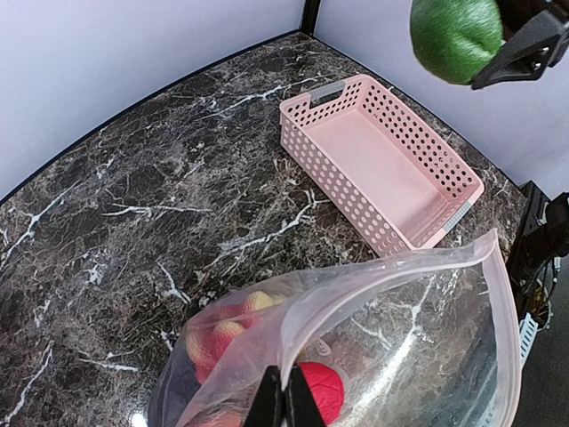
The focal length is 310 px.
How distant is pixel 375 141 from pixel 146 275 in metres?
0.445

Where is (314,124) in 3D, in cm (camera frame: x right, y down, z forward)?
(6.6, -16.1, 52.5)

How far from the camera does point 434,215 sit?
459mm

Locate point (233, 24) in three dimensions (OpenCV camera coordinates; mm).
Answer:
(-98, -425, 586)

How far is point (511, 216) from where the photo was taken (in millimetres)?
499

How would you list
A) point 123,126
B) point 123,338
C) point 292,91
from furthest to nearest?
point 292,91, point 123,126, point 123,338

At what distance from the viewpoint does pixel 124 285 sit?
364 millimetres

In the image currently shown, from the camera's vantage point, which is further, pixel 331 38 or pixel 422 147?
pixel 331 38

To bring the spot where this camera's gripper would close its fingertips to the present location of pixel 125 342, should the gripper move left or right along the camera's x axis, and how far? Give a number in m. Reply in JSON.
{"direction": "left", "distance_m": 0.193}

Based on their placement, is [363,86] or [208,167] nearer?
[208,167]

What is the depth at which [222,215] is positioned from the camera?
43.0 cm

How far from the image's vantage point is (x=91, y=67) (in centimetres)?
41.4

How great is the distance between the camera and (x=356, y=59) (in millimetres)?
743

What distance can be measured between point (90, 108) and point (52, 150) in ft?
0.357

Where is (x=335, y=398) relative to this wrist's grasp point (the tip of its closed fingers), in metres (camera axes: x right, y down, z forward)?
(0.044, 0.092, 0.118)

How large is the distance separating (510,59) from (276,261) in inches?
13.71

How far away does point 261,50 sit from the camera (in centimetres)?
64.9

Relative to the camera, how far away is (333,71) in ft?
2.087

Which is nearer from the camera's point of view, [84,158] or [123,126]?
[84,158]

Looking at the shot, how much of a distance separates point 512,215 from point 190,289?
0.618 m

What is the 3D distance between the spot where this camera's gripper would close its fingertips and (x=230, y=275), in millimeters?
305

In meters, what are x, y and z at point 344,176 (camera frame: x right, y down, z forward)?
(0.090, -0.051, 0.400)

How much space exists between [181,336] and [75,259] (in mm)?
195

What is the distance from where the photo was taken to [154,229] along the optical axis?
1.337 ft

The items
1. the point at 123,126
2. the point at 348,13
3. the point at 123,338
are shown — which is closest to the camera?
the point at 123,338

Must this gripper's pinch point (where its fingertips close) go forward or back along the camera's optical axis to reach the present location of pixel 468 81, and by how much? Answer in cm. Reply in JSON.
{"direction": "forward", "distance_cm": 6.5}

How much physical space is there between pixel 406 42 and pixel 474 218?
440 millimetres
